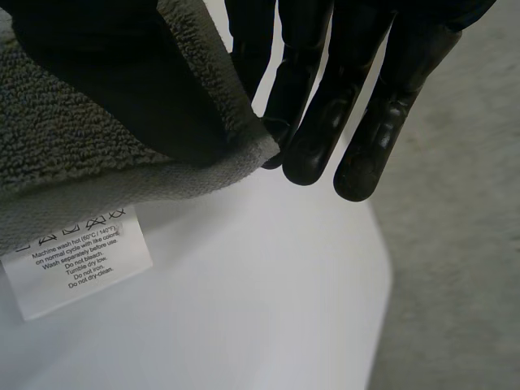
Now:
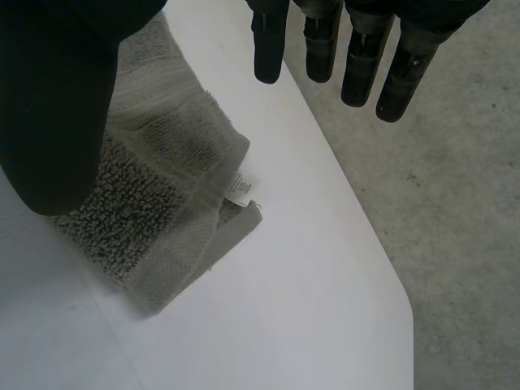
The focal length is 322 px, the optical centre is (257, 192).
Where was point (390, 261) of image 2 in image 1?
[377, 225]
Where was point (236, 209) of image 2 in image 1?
moved
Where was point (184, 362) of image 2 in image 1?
[109, 275]
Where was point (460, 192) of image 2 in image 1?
[458, 161]
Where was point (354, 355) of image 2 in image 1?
[314, 304]
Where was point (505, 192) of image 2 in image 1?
[506, 165]
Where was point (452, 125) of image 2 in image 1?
[461, 87]
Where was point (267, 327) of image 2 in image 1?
[216, 259]
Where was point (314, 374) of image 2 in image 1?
[263, 313]
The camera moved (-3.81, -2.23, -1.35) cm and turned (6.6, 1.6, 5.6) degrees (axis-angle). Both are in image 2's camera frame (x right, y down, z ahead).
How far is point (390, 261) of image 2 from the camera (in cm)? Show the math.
Match in image 1: (377, 225)
Lens distortion: small
Corrected for the turn = (377, 225) rotated by (-6.6, -1.6, -5.6) degrees = (373, 251)
Shift in x = 373 - 390 = -17 px
Pixels from centre = 373 - 257 = 116 px
Depth = (focal length * move right - pixels from centre * move ahead) / shift = (322 * (-3.81) - 116 * (-1.35)) / (-17) = (-1226.82 - (-156.6)) / (-17) = -1070.22 / (-17) = 63.0 cm
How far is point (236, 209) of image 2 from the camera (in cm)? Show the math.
Match in image 1: it moved, so can't triangulate
Depth by eye: about 26.9 cm
